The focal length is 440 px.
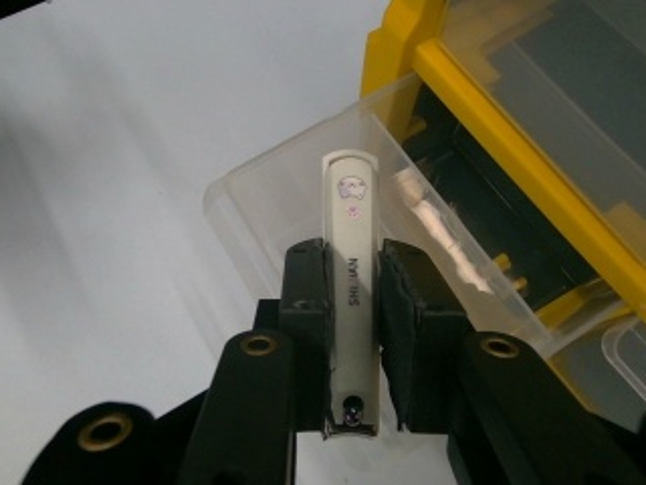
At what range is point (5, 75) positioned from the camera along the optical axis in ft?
1.036

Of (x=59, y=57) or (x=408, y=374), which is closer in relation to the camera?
(x=408, y=374)

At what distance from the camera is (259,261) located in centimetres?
16.2

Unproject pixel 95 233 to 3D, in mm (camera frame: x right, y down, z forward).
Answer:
(-144, -6, 271)

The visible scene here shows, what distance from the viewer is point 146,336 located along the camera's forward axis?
0.815ft

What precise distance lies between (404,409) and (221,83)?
11.44 inches

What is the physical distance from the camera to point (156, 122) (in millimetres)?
302

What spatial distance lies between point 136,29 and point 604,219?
0.341 meters

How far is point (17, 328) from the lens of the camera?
0.816ft

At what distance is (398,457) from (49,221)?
0.830 feet

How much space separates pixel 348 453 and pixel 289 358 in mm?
189

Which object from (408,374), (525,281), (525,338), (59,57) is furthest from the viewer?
(59,57)

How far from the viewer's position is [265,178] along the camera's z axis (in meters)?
0.180

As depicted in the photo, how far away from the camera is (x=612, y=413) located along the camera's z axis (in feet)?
0.680

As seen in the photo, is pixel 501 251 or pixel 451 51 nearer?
pixel 451 51

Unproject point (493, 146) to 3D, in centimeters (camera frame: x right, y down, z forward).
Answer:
(6.3, -3.5, 16.4)

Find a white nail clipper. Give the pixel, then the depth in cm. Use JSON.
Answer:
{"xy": [350, 251], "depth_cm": 9.2}

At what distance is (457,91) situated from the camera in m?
0.168

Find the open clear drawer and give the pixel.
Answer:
[285,217]
